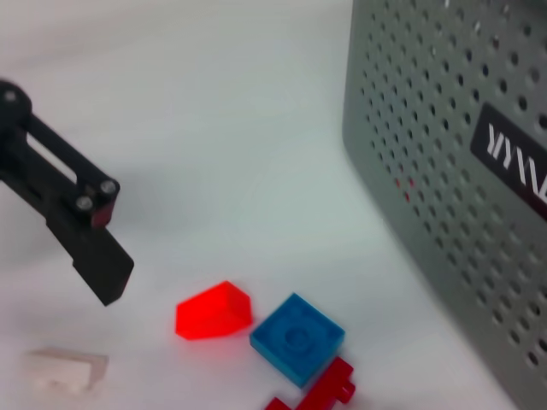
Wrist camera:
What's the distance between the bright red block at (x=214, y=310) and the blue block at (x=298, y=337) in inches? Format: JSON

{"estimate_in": 1.6}

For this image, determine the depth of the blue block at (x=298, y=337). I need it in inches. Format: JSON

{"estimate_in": 9.4}

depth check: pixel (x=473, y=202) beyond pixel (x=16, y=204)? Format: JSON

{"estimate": false}

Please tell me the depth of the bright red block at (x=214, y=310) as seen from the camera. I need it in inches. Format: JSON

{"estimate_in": 9.5}

